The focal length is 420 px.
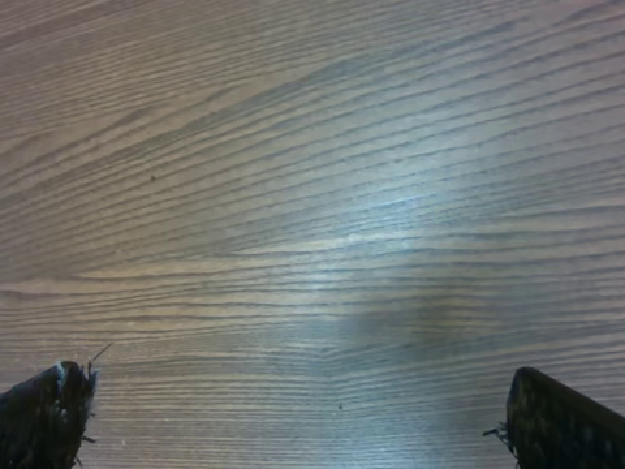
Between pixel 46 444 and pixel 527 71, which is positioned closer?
pixel 46 444

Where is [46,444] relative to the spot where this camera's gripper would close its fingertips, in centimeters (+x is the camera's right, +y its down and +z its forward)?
(-4.7, 0.4, -1.8)

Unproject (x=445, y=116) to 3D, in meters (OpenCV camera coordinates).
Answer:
(0.085, -0.075, 0.271)

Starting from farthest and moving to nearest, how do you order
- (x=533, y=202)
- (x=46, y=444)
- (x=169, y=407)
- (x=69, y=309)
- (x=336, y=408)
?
(x=69, y=309)
(x=169, y=407)
(x=336, y=408)
(x=533, y=202)
(x=46, y=444)

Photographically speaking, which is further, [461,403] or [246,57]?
[246,57]

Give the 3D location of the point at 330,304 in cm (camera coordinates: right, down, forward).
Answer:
(1.2, 4.7, 28.5)

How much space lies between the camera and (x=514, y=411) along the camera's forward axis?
94 millimetres

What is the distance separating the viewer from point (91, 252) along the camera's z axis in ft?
1.083

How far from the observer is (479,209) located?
26.5 cm

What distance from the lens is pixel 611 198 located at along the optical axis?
0.248m

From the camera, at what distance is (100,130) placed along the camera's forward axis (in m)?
0.331

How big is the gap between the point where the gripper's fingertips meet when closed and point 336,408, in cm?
20.6

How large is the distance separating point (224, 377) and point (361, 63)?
0.782ft

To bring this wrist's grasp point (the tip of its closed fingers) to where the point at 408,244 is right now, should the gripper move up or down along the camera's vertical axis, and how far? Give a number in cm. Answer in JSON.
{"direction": "up", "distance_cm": 2.8}

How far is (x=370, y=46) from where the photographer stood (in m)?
0.283

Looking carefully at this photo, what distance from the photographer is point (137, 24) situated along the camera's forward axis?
0.325 m

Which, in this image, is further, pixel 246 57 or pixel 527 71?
pixel 246 57

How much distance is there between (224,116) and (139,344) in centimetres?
18.3

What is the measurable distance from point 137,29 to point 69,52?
65 mm

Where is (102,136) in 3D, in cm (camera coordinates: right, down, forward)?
(-16.7, -7.8, 33.0)

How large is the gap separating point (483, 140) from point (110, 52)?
289 millimetres

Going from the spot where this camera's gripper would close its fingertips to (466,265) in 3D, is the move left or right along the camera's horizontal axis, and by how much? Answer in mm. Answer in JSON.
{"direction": "right", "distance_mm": 98}

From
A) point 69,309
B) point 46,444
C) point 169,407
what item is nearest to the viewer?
point 46,444

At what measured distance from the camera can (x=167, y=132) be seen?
1.039 feet

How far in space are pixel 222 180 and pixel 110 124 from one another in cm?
10.8

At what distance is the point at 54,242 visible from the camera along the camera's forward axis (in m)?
0.339

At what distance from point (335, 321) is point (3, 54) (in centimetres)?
36.1
